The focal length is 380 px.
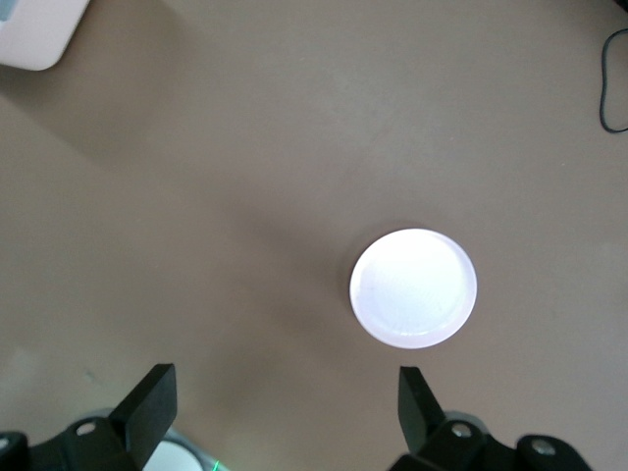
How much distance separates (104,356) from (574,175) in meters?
0.799

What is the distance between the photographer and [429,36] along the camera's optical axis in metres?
0.520

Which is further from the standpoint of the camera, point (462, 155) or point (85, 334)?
point (85, 334)

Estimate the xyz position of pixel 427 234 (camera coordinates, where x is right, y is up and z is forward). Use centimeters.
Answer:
(16.3, 0.4, 55.7)

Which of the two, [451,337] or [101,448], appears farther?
[451,337]

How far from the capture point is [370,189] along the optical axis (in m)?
0.564

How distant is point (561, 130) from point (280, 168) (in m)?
0.403

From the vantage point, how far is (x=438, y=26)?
517 millimetres

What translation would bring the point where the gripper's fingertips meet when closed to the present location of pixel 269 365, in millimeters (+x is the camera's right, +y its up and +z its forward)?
(-67, -153, 463)

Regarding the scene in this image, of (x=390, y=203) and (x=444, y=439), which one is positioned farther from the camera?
(x=390, y=203)

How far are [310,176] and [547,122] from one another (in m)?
0.341

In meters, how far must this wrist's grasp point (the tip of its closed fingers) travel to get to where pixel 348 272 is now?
0.429

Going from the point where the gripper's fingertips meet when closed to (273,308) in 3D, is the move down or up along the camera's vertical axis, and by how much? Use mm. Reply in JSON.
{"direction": "down", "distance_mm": 55}

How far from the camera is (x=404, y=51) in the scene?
1.726 ft

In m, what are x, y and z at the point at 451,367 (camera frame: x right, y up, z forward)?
(0.216, -0.208, 0.601)

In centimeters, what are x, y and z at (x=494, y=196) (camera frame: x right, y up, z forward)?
(25.9, 5.9, 55.1)

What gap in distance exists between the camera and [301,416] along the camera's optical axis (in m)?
0.639

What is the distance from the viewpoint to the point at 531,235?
1.824 feet

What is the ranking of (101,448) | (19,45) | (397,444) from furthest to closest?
(397,444), (19,45), (101,448)

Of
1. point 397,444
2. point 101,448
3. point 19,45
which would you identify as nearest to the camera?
point 101,448

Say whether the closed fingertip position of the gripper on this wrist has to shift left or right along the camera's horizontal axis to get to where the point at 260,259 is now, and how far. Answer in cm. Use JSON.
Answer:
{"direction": "left", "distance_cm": 7.7}

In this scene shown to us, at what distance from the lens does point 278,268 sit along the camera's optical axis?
1.957ft

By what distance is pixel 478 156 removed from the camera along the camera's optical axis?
543 millimetres

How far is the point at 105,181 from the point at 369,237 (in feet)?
1.387

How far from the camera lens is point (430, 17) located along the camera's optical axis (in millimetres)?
516

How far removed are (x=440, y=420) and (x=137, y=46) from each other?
0.631 meters

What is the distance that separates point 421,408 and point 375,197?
1.526ft
